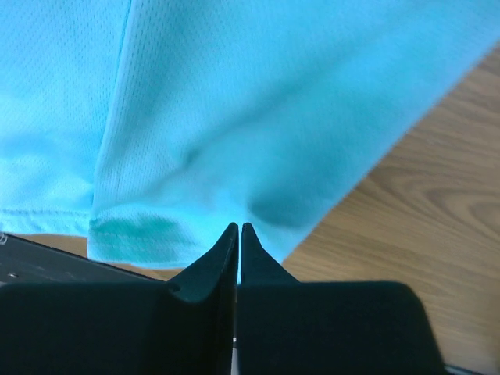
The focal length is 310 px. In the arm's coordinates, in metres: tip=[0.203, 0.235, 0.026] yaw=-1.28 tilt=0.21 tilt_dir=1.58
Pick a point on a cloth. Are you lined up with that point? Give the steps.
Cloth: pixel (258, 94)
Spot straight below the gripper: (243, 214)
Offset right in the image: about 0.008 m
Offset up in the image: about 0.071 m
Image right, in the arm's axes = (cos(yaw), sin(yaw)) = (cos(-1.28), sin(-1.28)) = (0.287, -0.958)
Image up, in the arm's axes = (-sin(yaw), cos(yaw)) = (0.958, 0.287)
Move = offset right * image right + offset up * image up = 0.008 * (0.287, -0.958) + 0.071 * (0.958, 0.287) = (0.070, 0.013) m
Target = tip + move = (0.203, 0.235) + (0.070, 0.013) = (0.273, 0.248) m
Length of the move = sqrt(0.070^2 + 0.013^2) = 0.071 m
Lined up (within 0.02 m)? 0.071 >= 0.02, so no
